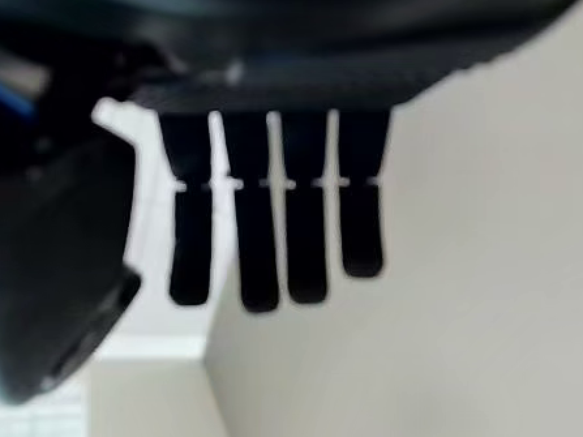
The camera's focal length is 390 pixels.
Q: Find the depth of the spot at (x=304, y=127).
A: 0.108 m
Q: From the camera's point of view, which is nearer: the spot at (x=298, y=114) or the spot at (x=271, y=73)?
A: the spot at (x=271, y=73)
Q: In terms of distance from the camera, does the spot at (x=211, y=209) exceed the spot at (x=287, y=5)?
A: yes
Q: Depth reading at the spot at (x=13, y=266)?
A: 0.068 m
